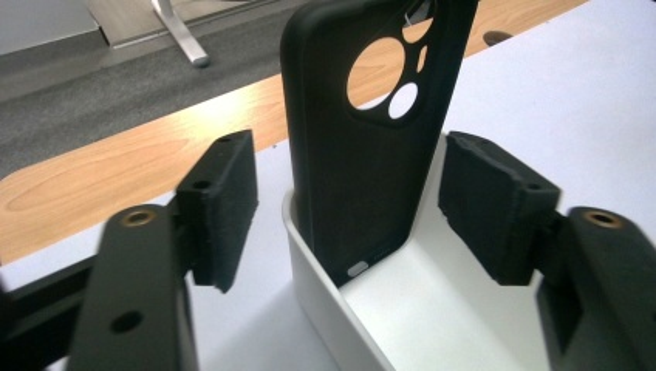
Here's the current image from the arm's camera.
**what is distance between point (497, 139) and point (534, 238)
Give it in cm. A rough figure will do.**
approximately 25 centimeters

**What distance is point (141, 356) from the camera at in cm? A rough figure will do.**
approximately 5 centimeters

**please estimate depth for point (115, 146)
Give it in cm. A rough figure will do.**
approximately 29 centimeters

**Point (497, 139) — depth in cm? A rough figure will do.**
approximately 30 centimeters

